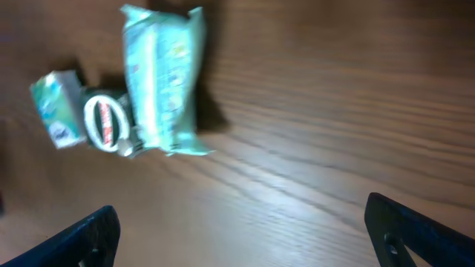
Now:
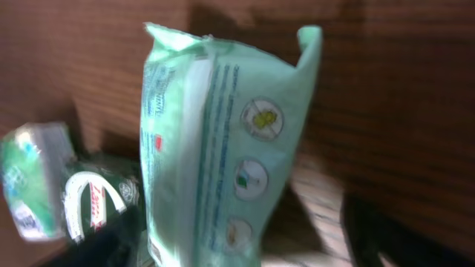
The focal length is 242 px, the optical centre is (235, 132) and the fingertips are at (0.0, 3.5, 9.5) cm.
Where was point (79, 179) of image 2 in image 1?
[92, 101]
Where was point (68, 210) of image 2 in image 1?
[87, 121]
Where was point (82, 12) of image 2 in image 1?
out of view
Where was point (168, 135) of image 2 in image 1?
[140, 63]
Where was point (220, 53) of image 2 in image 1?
[160, 23]
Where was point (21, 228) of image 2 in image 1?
[56, 139]
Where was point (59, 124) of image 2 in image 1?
[72, 70]
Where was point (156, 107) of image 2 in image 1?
[133, 50]
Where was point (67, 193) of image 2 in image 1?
[85, 111]
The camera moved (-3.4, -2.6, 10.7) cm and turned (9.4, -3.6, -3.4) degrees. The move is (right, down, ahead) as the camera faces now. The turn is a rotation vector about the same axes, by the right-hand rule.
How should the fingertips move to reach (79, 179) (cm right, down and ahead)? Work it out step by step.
Match in image 1: (92, 101)
Lens distortion: small
With the camera's turn undone = (92, 101) rotated by (-9.4, 3.6, 3.4) degrees = (114, 134)
Parallax in y = 134 - 179 = -45 px
Pixels from centre = 134 - 132 = 2 px
Depth = (focal length · move down - pixels from centre · move ahead) / parallax = (242 · (-2.6) - 2 · 10.7) / (-45) = (-629.2 - 21.4) / (-45) = -650.6 / (-45) = 14.5 cm
Right of the camera ≈ -9.5 cm
Down from the camera ≈ 2.9 cm
From the fingertips = (right, down, depth) - fingertips = (-9.5, 2.9, 14.5) - (0.0, 3.5, 9.5) = (-9.5, -0.6, 5.0) cm
Would the fingertips close on that exact spot? no
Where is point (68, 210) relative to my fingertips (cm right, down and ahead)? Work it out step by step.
Match in image 1: (87, 121)
Lens distortion: small
With the camera's turn undone = (87, 121) rotated by (-9.4, 3.6, 3.4) degrees = (106, 152)
Parallax in y = 152 - 210 = -58 px
Pixels from centre = 152 - 132 = 20 px
Depth = (focal length · move down - pixels from centre · move ahead) / parallax = (242 · (-2.6) - 20 · 10.7) / (-58) = (-629.2 - 214) / (-58) = -843.2 / (-58) = 14.5 cm
Right of the camera = (x - centre x) · depth / focal length = (68 - 235) · 14.5 / 242 = -10.0 cm
Down from the camera = (y - centre y) · depth / focal length = (210 - 132) · 14.5 / 242 = 4.7 cm
From the fingertips = (right, down, depth) - fingertips = (-10.0, 4.7, 14.5) - (0.0, 3.5, 9.5) = (-10.0, 1.2, 5.0) cm
Would the fingertips close on that exact spot? no
